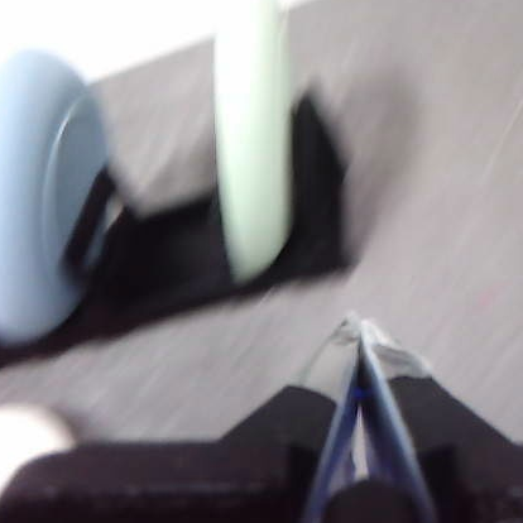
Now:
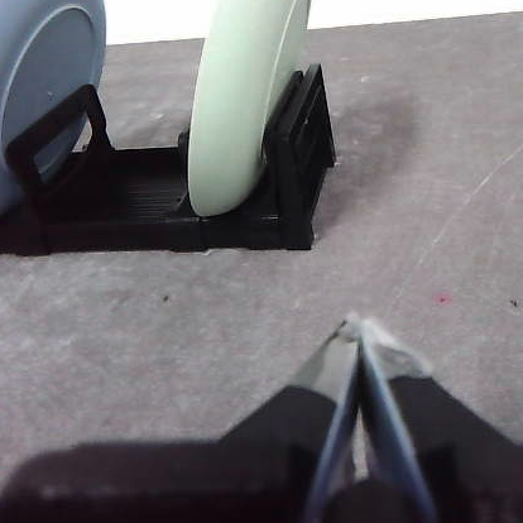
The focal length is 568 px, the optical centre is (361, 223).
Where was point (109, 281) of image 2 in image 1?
[187, 350]
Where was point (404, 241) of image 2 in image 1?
[436, 243]
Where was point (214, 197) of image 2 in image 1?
[256, 263]
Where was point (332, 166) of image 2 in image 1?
[346, 177]
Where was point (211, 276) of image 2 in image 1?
[274, 323]
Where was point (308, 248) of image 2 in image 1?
[350, 276]
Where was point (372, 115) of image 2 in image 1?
[366, 103]
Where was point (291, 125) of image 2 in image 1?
[304, 177]
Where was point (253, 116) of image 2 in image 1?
[271, 192]
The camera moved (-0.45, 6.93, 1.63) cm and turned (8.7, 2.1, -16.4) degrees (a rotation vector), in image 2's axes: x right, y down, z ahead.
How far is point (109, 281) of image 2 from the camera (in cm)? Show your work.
In image 1: (187, 350)
Lens distortion: small
Corrected for the turn = (187, 350) rotated by (-8.7, -2.1, 16.4) degrees = (114, 384)
Parallax in y = 384 - 281 = 103 px
Pixels from centre = 384 - 223 = 161 px
Depth = (focal length * move down - pixels from centre * move ahead) / parallax = (568 * 6.93 - 161 * 1.63) / 103 = (3936.24 - 262.43) / 103 = 3673.81 / 103 = 35.7 cm
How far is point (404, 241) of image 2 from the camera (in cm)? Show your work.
In image 1: (436, 243)
Lens distortion: small
Corrected for the turn = (436, 243) rotated by (-8.7, -2.1, 16.4) degrees = (395, 347)
Parallax in y = 347 - 241 = 106 px
Pixels from centre = 347 - 223 = 124 px
Depth = (focal length * move down - pixels from centre * move ahead) / parallax = (568 * 6.93 - 124 * 1.63) / 106 = (3936.24 - 202.12) / 106 = 3734.12 / 106 = 35.2 cm
